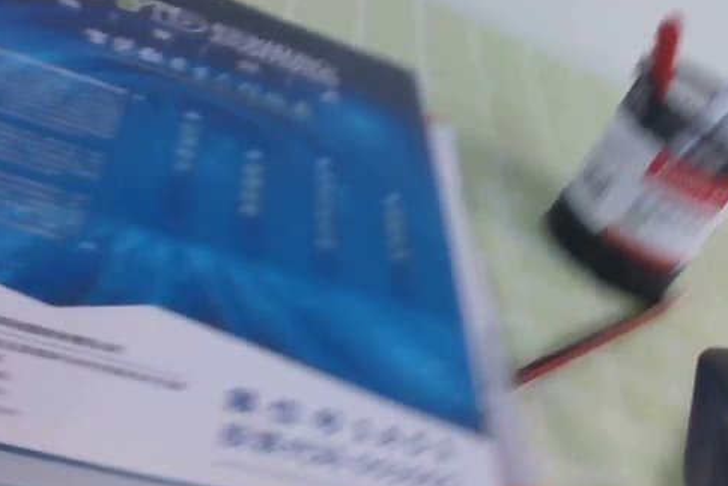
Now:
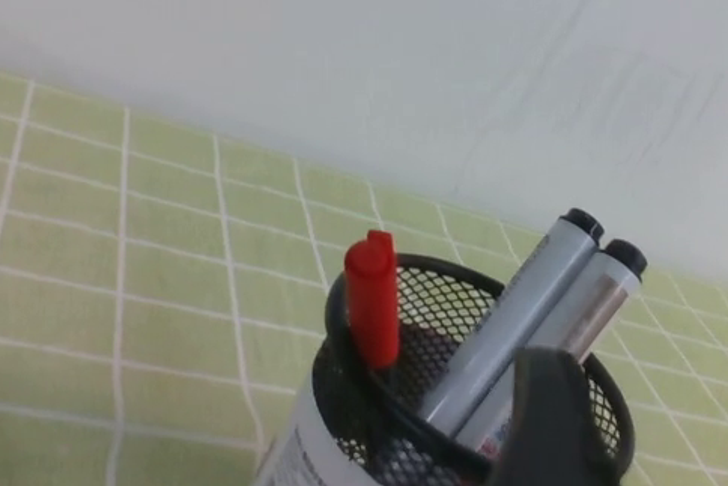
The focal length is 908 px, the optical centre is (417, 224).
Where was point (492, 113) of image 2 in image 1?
[714, 48]
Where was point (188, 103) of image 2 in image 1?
[505, 19]
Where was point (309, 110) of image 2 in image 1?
[583, 33]
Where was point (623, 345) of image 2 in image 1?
out of view
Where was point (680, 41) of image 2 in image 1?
out of view
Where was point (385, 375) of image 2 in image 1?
[660, 101]
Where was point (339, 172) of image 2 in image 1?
[596, 80]
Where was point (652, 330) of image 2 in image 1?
out of view
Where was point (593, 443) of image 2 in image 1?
on the gripper
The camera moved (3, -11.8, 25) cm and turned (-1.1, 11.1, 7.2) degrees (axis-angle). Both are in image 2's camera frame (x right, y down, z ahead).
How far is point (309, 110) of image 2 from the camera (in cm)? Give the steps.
Match in image 1: (583, 33)
Lens distortion: small
Corrected for the turn = (583, 33) rotated by (1.1, -11.1, -7.2) degrees = (380, 9)
Disparity in y = 9 - 110 = -101 px
Pixels from centre = 9 - 224 = -215 px
Depth = (focal length * move down - pixels from centre * move ahead) / disparity = (908 * (-11.8) - (-215) * 25) / (-101) = (-10714.4 - (-5375)) / (-101) = -5339.4 / (-101) = 52.9 cm
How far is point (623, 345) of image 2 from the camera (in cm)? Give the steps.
Match in image 1: out of view, so can't triangulate
Depth ≈ 51.9 cm
